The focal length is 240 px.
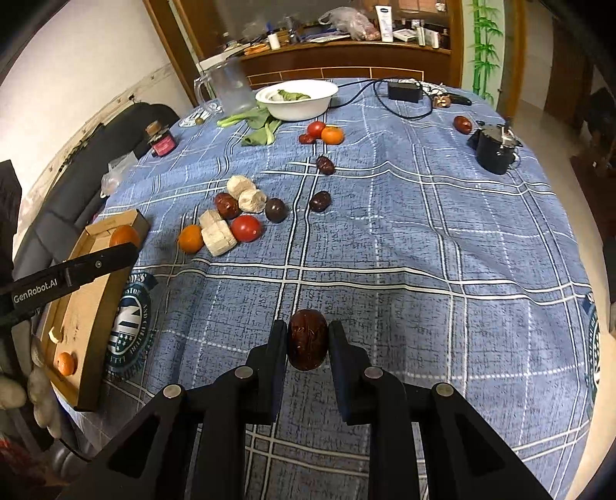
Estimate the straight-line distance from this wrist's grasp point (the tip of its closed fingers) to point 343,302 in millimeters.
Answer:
76

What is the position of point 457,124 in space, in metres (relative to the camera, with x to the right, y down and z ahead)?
(0.263, -0.242, 0.290)

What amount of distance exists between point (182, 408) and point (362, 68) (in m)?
1.020

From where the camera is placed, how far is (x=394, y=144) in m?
0.270

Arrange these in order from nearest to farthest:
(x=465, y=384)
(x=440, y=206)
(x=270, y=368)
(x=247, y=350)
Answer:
(x=270, y=368)
(x=465, y=384)
(x=247, y=350)
(x=440, y=206)

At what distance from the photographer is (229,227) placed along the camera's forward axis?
23.9cm

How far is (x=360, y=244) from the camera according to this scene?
0.717ft

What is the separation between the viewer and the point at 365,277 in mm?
204

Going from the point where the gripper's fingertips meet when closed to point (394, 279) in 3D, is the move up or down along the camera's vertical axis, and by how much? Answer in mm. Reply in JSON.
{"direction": "up", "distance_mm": 25}

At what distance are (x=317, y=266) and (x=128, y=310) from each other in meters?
0.249

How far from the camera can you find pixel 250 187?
0.915ft

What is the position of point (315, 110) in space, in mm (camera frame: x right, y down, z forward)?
(20, -271, 348)

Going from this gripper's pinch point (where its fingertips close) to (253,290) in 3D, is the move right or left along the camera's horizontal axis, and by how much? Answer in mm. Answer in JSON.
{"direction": "left", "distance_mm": 50}

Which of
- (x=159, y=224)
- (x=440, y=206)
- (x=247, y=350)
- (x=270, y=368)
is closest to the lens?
(x=270, y=368)

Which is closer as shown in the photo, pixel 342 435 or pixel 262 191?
pixel 342 435

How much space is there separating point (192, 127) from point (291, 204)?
47.1cm

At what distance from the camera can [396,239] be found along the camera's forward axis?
212 millimetres

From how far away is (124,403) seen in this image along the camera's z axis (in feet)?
0.589

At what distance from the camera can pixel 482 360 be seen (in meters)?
0.143

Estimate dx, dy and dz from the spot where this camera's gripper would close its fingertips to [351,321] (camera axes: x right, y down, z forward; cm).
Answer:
(3.8, 1.0, 5.9)

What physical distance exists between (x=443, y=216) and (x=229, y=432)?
26.1cm

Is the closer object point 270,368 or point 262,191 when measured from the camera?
point 270,368

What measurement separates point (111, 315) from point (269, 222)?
0.248m

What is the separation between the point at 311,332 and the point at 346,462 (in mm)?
121

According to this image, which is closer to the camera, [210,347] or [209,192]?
[210,347]

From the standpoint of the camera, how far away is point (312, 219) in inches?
9.81

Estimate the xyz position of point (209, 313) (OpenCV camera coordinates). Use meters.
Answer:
(-0.095, 0.048, 0.221)
